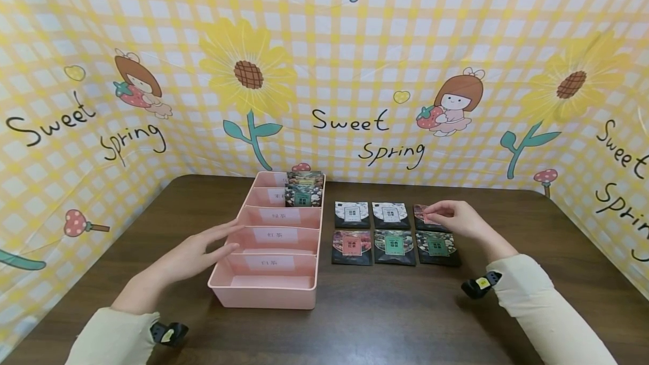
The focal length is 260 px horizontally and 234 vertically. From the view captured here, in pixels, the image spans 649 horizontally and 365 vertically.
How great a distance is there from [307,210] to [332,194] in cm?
14.7

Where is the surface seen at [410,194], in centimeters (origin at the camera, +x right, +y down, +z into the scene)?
(23.0, 3.4, 68.2)

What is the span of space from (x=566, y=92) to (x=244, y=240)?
2.340 ft

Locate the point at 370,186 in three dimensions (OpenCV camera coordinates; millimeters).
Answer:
(129, 12, 714)

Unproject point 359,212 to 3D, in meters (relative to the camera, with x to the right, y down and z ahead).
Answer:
(0.082, 0.077, 0.606)

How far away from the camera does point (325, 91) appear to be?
49.2 cm

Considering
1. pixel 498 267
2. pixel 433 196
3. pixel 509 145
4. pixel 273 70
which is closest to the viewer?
pixel 498 267

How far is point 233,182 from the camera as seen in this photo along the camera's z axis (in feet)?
2.371

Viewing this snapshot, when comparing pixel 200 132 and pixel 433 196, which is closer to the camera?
pixel 200 132

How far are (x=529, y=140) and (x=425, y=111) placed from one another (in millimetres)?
278

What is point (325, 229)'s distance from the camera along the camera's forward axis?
56.7cm

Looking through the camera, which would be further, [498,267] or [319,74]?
[319,74]

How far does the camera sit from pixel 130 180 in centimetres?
60.5

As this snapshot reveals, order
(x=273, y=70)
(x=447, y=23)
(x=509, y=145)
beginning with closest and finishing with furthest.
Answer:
(x=447, y=23) → (x=273, y=70) → (x=509, y=145)

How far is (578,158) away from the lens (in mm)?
569

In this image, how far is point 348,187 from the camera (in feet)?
2.333

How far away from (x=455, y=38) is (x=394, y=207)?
1.277ft

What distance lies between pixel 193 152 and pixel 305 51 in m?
0.406

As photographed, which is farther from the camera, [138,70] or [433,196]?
[433,196]

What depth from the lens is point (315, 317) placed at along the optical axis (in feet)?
1.358

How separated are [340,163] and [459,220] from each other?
1.015 ft

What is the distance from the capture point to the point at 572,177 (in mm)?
579

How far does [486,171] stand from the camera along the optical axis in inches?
25.41
